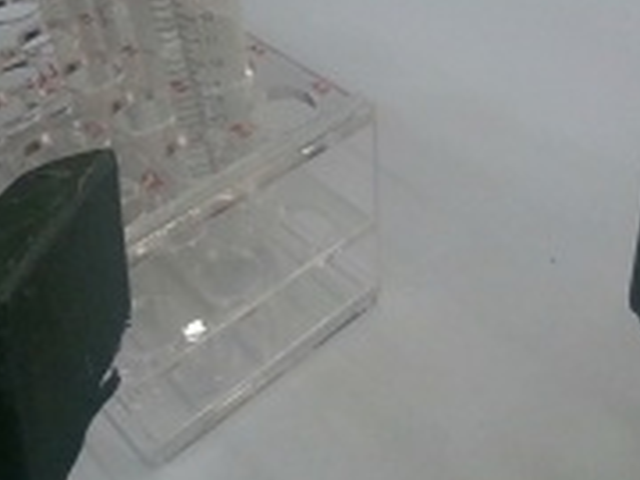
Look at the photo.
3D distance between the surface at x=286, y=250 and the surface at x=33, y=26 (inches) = 3.9
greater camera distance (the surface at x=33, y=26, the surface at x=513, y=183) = surface at x=513, y=183
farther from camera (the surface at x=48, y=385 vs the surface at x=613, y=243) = surface at x=613, y=243
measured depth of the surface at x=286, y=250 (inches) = 9.5
